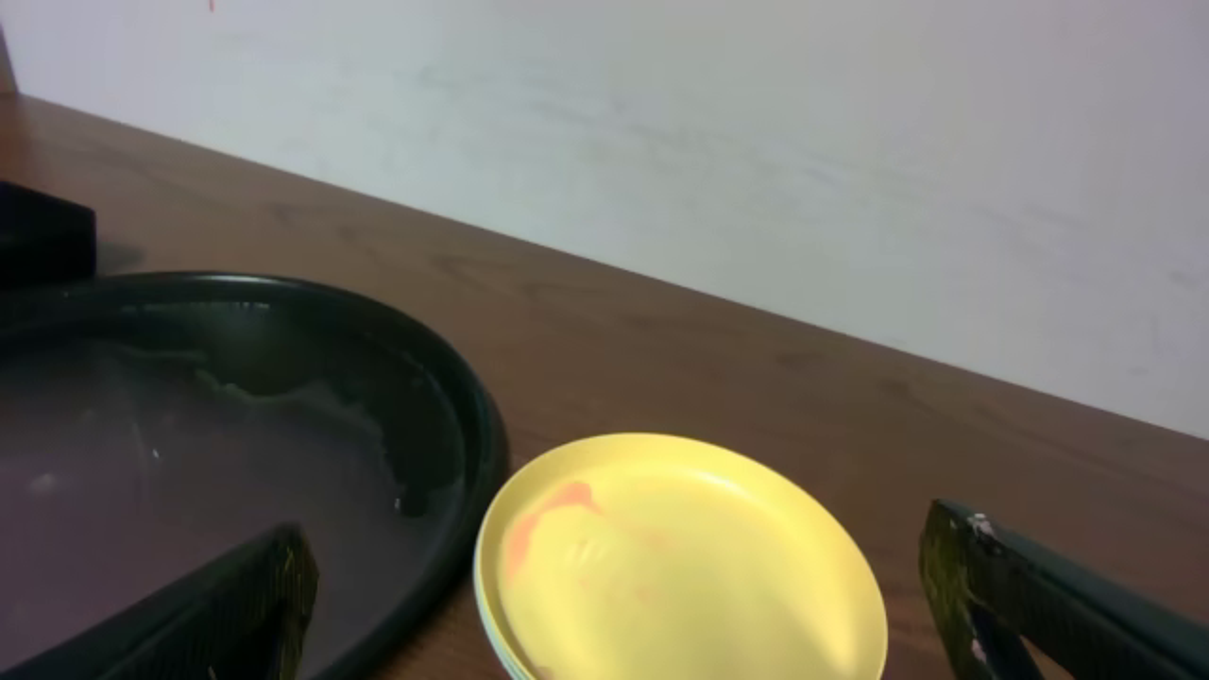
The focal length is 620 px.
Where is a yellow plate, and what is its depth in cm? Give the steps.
Location: (682, 565)
Edge pixels: (475, 556), (864, 556)
Span in the image = 864 - 475 = 389 px
Actual span: about 19.1 cm
Depth = focal length * actual span / span in the image = 620 * 19.1 / 389 = 30.4 cm
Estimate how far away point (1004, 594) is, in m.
0.076
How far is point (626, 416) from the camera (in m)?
0.426
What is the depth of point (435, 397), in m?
0.395
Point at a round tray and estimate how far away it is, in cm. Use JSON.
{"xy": [454, 425], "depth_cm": 37.3}
